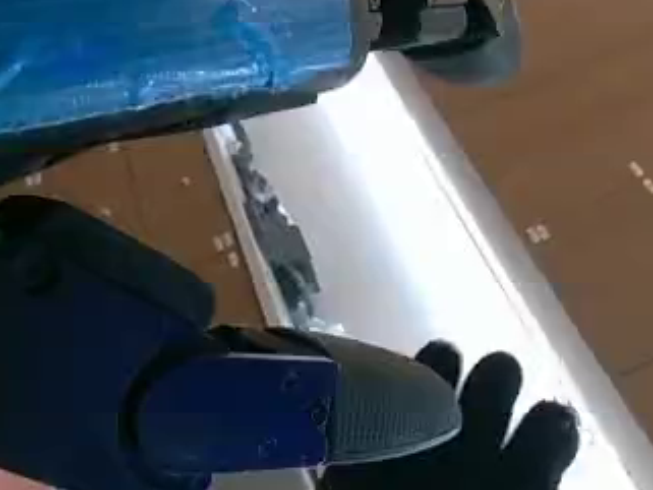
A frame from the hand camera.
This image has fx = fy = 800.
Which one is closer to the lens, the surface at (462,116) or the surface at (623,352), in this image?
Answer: the surface at (623,352)
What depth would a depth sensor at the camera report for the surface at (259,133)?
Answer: 2.84 metres
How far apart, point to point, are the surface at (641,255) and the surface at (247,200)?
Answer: 1.14 metres
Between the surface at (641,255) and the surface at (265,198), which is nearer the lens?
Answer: the surface at (641,255)
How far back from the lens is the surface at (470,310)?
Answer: 2.21 metres
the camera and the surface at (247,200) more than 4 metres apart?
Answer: no
